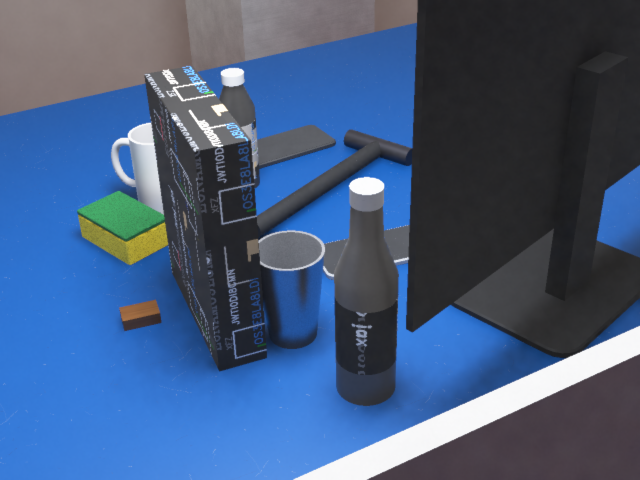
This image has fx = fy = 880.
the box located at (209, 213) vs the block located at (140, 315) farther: the block
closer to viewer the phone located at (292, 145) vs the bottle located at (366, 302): the bottle
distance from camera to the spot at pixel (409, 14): 403.0 cm
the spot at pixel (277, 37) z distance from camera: 228.1 cm
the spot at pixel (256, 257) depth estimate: 86.2 cm
